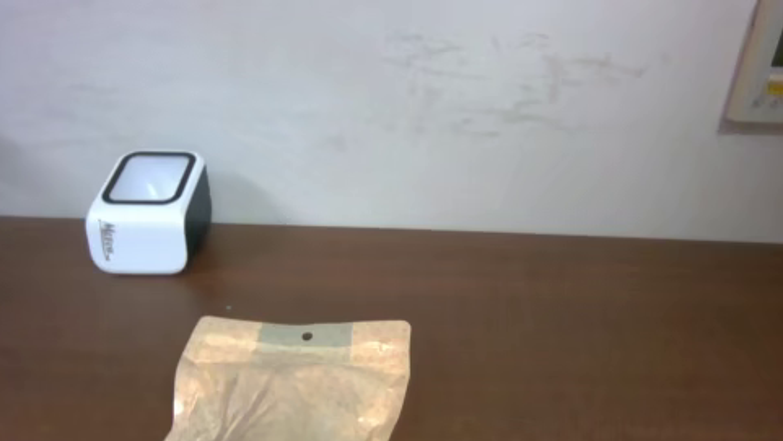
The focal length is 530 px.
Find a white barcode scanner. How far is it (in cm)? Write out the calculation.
Pixel: (147, 222)
Edge pixels: (88, 213), (210, 213)
Span in pixels = 210 - 88 = 122 px
Actual span ≈ 11.8 cm
Depth = focal length * actual span / span in pixels = 530 * 11.8 / 122 = 51.3 cm
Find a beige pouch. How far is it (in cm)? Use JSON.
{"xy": [288, 389], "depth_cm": 33.1}
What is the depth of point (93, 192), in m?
0.617
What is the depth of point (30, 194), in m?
0.618
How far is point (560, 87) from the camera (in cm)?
56.2
